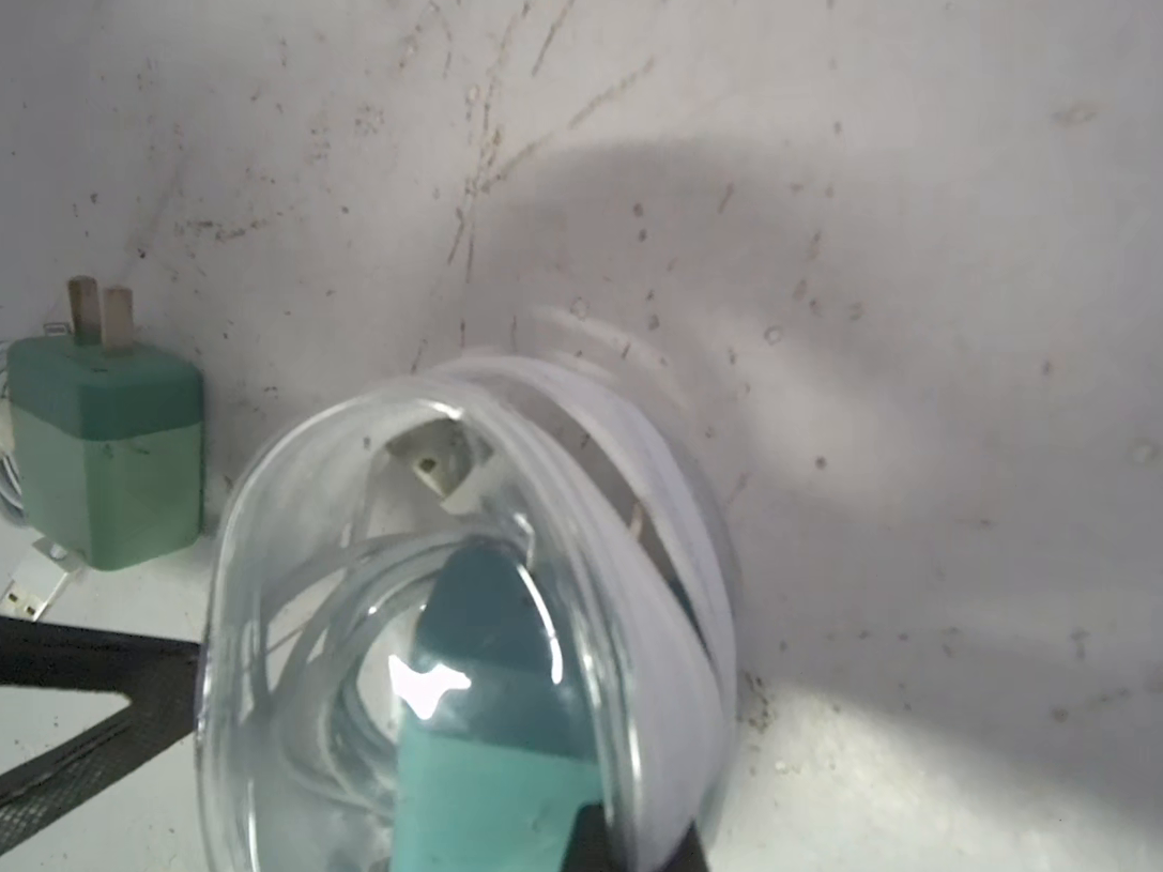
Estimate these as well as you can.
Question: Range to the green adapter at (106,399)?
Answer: 16.1 cm from the camera.

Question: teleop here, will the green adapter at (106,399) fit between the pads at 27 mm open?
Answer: No.

